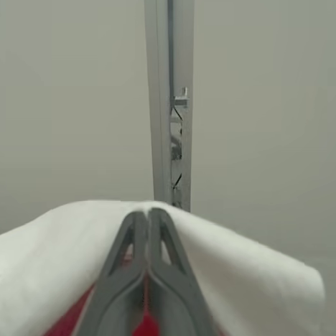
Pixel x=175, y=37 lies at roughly 585mm from the camera.
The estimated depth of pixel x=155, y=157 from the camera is 664mm.
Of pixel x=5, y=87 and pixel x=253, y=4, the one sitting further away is pixel x=5, y=87.
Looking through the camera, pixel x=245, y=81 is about 597mm away.
